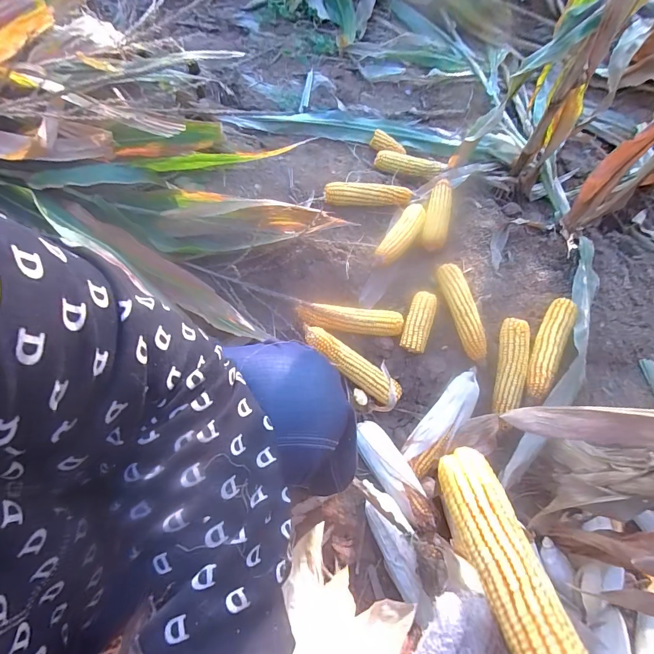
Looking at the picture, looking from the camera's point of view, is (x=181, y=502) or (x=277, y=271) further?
(x=277, y=271)

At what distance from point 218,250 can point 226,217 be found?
76mm

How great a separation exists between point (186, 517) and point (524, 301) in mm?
823

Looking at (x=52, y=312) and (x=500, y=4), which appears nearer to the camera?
(x=52, y=312)

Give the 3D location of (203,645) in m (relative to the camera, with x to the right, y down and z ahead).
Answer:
(-0.065, 0.168, 0.198)

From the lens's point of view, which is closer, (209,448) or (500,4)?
(209,448)

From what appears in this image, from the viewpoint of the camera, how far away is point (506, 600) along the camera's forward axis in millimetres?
296

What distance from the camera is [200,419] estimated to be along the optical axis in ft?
0.77

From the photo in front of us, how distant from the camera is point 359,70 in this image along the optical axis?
1.17 m

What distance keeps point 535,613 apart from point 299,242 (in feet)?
2.41

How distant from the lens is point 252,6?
48.25 inches

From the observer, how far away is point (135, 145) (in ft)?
2.78

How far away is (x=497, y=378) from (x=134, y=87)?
116.3cm

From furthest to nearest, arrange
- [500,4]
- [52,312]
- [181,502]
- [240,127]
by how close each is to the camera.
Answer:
[500,4] → [240,127] → [181,502] → [52,312]

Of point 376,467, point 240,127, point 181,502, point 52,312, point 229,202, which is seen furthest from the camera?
point 240,127

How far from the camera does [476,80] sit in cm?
115.4

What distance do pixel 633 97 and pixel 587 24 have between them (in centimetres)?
70.6

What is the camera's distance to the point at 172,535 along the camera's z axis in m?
0.22

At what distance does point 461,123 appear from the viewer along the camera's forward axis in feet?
3.71

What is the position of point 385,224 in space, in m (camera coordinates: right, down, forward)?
(0.144, -0.252, 0.922)

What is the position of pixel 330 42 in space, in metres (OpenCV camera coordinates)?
(0.012, -0.889, 1.175)

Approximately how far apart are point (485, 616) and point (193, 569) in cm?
24.0

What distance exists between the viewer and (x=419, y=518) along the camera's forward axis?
0.66 m
